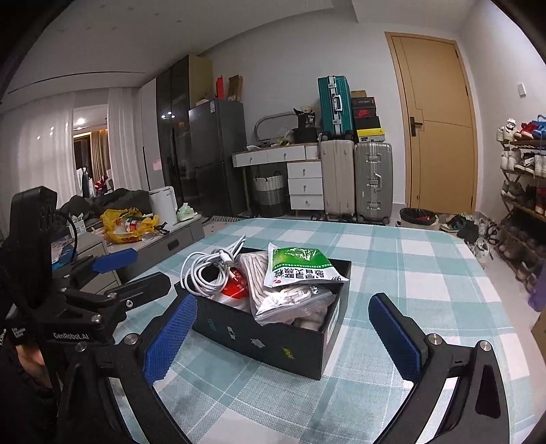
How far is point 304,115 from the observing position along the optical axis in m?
1.74

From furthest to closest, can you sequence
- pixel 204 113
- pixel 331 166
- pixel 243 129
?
pixel 243 129 → pixel 204 113 → pixel 331 166

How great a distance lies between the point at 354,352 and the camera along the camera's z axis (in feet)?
0.63

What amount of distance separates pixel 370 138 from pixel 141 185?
11.652 ft

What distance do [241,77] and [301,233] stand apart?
8.831 feet

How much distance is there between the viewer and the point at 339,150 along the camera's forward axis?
1.69 m

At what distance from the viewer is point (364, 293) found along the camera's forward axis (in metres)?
0.29

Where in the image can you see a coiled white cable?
(208, 270)

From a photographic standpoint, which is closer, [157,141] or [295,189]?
[295,189]

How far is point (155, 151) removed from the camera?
2.63 meters

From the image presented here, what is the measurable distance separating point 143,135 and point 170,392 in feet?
12.35

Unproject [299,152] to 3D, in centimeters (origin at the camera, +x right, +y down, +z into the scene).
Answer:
(14.7, -79.7, 186.0)

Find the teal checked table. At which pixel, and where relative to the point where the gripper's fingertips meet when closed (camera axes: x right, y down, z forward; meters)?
(427, 273), offset (0.251, 0.028, 0.173)

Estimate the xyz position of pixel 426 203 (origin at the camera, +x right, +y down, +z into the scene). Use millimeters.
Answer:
(1592, -370, 1922)

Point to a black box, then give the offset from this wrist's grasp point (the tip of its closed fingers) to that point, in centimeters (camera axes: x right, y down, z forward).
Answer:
(266, 338), offset (-1.6, 5.3, 4.1)

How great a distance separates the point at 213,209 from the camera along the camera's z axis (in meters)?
2.52

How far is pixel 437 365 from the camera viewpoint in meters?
0.05

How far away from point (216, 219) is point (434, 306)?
93.62 inches

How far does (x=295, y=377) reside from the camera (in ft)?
0.57

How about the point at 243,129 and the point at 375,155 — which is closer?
the point at 375,155
